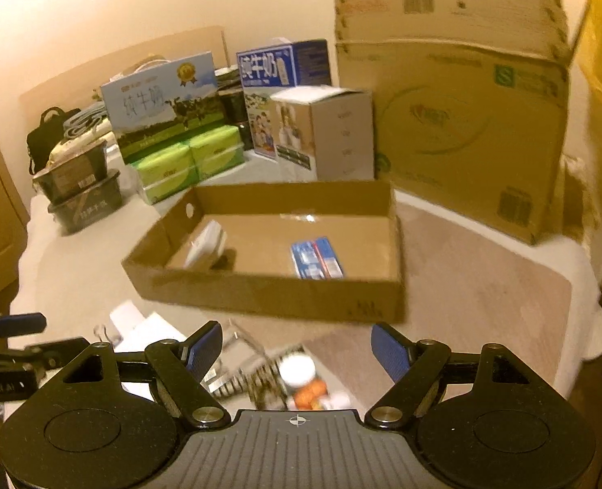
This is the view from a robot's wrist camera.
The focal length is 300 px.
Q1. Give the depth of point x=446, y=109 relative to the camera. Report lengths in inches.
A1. 15.0 inches.

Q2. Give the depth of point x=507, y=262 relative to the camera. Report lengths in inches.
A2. 13.8 inches.

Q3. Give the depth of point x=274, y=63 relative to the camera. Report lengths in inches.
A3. 21.3 inches.

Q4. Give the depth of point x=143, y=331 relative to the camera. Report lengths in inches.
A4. 12.2 inches.

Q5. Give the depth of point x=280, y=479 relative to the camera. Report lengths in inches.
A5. 1.6 inches.

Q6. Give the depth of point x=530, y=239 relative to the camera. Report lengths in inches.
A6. 14.3 inches.

